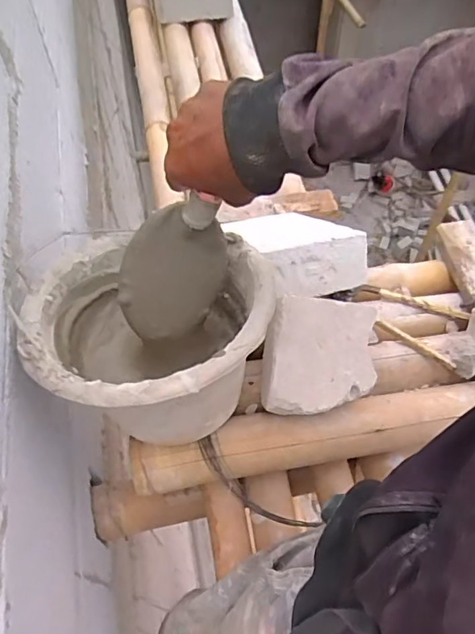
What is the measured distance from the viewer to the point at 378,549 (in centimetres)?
31.9

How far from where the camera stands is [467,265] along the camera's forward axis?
28.98 inches

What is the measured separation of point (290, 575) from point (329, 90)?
42.0cm

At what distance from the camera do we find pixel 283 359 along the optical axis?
22.66 inches

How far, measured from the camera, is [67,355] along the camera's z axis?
21.16 inches

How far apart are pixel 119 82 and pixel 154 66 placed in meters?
1.56

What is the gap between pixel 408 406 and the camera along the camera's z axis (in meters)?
0.63

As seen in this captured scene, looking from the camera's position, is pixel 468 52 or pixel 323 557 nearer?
pixel 468 52

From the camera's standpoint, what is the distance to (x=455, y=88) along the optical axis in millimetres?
324

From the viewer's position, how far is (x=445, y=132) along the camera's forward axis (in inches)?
13.24

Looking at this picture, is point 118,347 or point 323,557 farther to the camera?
point 118,347

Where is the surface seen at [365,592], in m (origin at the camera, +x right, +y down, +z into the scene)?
(0.086, 0.185, 0.323)

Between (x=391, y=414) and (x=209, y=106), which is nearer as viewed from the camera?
(x=209, y=106)

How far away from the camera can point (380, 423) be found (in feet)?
2.02

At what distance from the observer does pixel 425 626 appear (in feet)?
0.90

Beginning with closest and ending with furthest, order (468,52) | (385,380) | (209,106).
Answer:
(468,52)
(209,106)
(385,380)

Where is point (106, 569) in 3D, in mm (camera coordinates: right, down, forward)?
(-188, 363, 721)

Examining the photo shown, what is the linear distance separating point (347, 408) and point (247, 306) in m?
0.19

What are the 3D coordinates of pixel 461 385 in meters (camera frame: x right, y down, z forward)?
(0.297, 0.091, 0.654)

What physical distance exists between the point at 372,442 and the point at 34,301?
416 mm

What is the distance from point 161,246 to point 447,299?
1.497 ft

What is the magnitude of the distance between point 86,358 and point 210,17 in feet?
3.45

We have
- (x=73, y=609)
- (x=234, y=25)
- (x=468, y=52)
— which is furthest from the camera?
(x=234, y=25)
